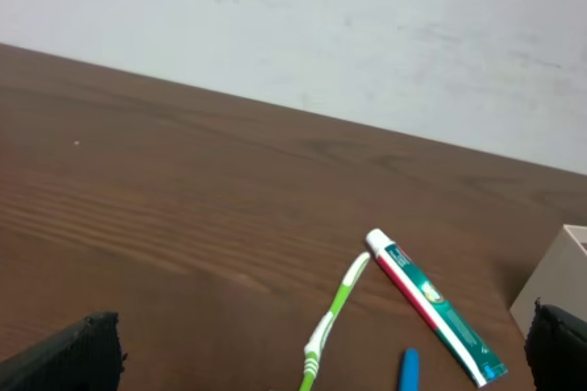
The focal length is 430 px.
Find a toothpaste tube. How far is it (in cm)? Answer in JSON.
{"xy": [484, 367], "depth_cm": 28.9}
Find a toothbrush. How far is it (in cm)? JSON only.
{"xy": [315, 345], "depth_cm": 27.9}
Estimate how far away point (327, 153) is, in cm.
52.5
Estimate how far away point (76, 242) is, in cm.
32.5
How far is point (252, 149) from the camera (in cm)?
49.9
